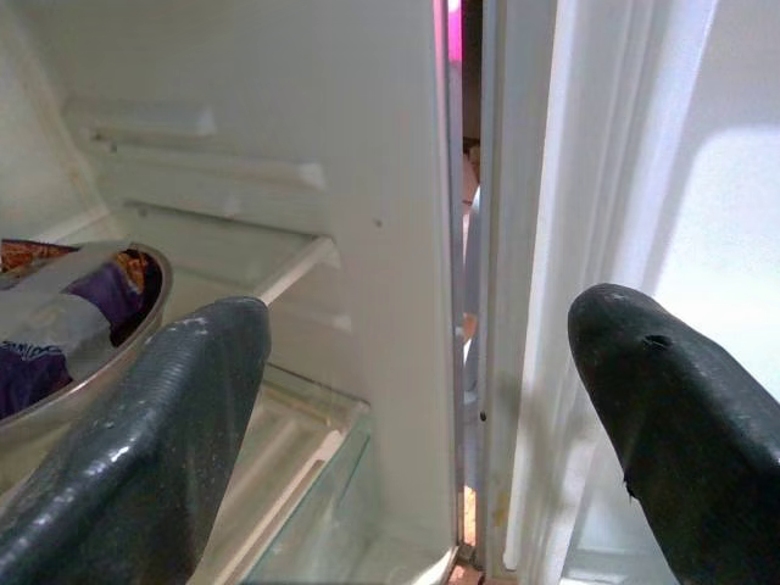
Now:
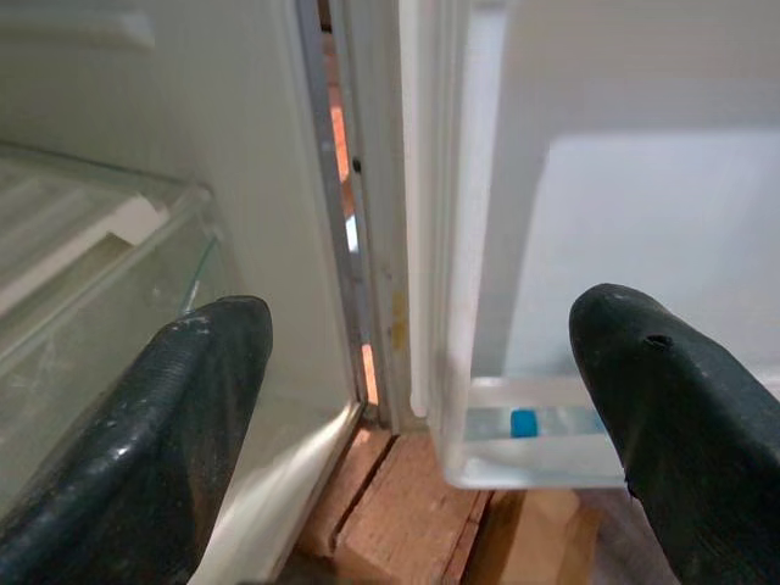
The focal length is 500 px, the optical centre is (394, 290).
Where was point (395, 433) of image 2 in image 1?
[487, 576]
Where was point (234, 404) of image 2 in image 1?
on the gripper
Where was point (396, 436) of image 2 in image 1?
[487, 578]
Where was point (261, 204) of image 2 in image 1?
[406, 425]
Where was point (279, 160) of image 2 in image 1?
[424, 408]
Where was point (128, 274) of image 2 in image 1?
[321, 478]
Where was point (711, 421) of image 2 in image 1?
on the gripper
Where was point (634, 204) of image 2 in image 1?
hidden
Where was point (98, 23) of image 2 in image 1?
[318, 325]
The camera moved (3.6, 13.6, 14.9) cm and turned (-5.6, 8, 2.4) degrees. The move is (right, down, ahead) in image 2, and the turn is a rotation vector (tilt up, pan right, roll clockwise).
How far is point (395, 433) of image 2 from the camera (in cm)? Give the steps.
Match in image 1: (487, 576)
Lens distortion: small
Without the rotation = (487, 576) rotated by (5.6, -8, -2.4) degrees = (423, 508)
Disparity in y = 508 - 433 = 75 px
Pixels from centre = 508 - 290 = 218 px
Depth = (focal length · move down - pixels from centre · move ahead) / disparity = (500 · 13.6 - 218 · 14.9) / 75 = (6800 - 3248.2) / 75 = 3551.8 / 75 = 47.4 cm
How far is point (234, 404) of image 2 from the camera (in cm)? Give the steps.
Match in image 1: it moves with the camera, so can't triangulate
Depth by eye ≈ 8.0 cm
